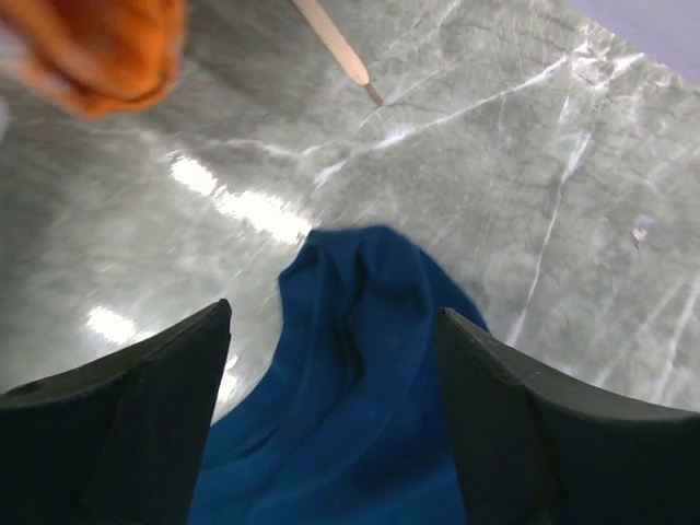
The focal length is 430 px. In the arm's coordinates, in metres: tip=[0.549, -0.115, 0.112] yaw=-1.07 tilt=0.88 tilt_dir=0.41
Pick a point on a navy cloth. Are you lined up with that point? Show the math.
Navy cloth: at (339, 440)
Going straight down, the gripper lands at: (322, 297)
Gap right in the picture ≈ 0.009 m
Gap up in the picture ≈ -0.073 m
Picture right, in the arm's axes = (cos(yaw), sin(yaw)) = (cos(-1.07), sin(-1.07)) = (0.480, -0.877)
Picture up, in the arm's axes = (-sin(yaw), cos(yaw)) = (0.877, 0.480)
Move = gap right × picture right + gap up × picture up = 0.009 × (0.480, -0.877) + (-0.073) × (0.877, 0.480) = (-0.060, -0.043) m
New position = tip + move = (0.549, -0.115) + (-0.060, -0.043) = (0.489, -0.158) m
Distance to move = √((-0.060)² + (-0.043)²) = 0.074 m
Lined up (within 0.02 m)? 0.074 ≥ 0.02, so no
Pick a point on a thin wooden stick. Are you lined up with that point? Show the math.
Thin wooden stick: at (319, 21)
Going straight down, the gripper lands at: (322, 297)
Gap right in the picture ≈ -0.002 m
Gap up in the picture ≈ 0.152 m
Picture right, in the arm's axes = (cos(yaw), sin(yaw)) = (cos(-1.07), sin(-1.07)) = (0.480, -0.877)
Picture up, in the arm's axes = (-sin(yaw), cos(yaw)) = (0.877, 0.480)
Move = gap right × picture right + gap up × picture up = -0.002 × (0.480, -0.877) + 0.152 × (0.877, 0.480) = (0.132, 0.075) m
New position = tip + move = (0.549, -0.115) + (0.132, 0.075) = (0.681, -0.040) m
Distance to move = √(0.132² + 0.075²) = 0.152 m
Lined up (within 0.02 m)? 0.152 ≥ 0.02, so no
